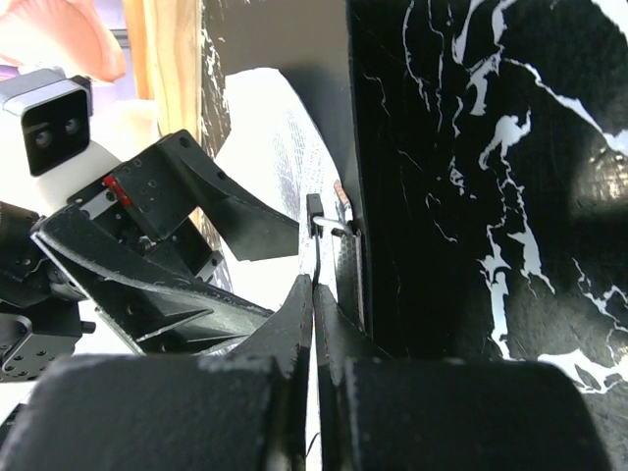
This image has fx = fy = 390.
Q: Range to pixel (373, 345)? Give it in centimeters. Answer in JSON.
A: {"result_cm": 8.4}
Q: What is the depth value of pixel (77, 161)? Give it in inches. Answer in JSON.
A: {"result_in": 8.7}
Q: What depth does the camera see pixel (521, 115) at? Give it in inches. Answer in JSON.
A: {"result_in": 4.5}
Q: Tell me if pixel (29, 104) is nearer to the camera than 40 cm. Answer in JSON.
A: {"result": true}
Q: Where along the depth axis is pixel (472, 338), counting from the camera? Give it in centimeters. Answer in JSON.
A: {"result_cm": 15.6}
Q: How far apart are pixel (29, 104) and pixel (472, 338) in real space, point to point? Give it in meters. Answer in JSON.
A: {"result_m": 0.222}
